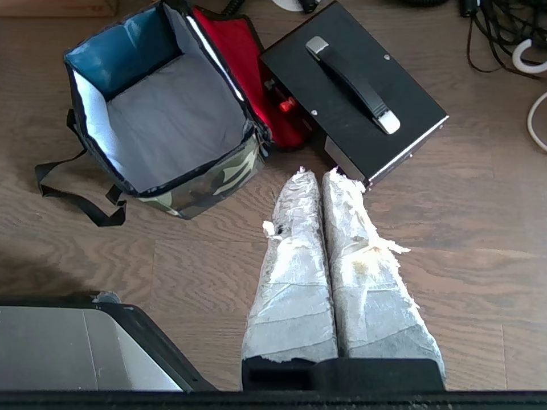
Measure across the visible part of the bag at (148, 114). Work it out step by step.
Real span ≈ 33.3 cm
Edge pixels: (105, 29), (199, 212)
Span in pixels = √((199 - 105)² + (212 - 29)²) = 206 px
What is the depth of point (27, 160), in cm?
71.2
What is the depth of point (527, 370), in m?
0.621
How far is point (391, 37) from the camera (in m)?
0.742
